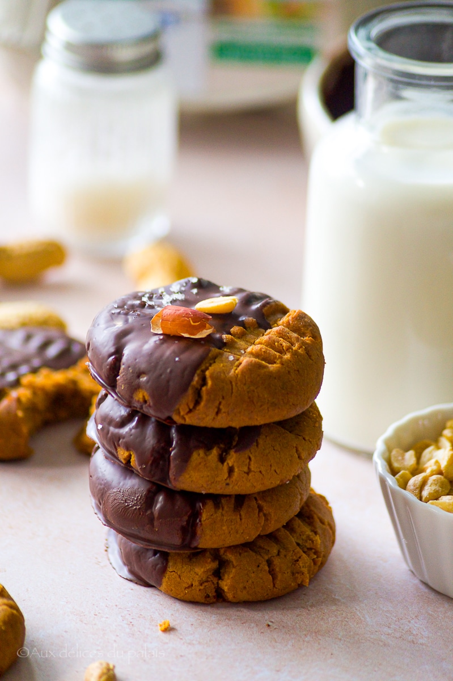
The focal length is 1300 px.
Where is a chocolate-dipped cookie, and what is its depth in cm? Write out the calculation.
Location: (213, 363)
Opposite edges: (86, 347), (323, 369)
Span in the image = sqrt((323 - 86)^2 + (369 - 347)^2) = 238 px
Real span ≈ 5.5 cm
Depth = focal length * real span / span in the image = 1300 * 5.5 / 238 = 30.0 cm
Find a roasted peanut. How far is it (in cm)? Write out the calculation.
Location: (156, 266)
Opposite edges: (123, 268), (188, 264)
Span in the image = sqrt((188 - 123)^2 + (268 - 264)^2) = 65 px
Real span ≈ 2.3 cm
Depth = focal length * real span / span in the image = 1300 * 2.3 / 65 = 46.0 cm
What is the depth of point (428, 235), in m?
0.353
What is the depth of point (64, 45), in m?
0.454
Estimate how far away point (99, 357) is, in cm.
30.3
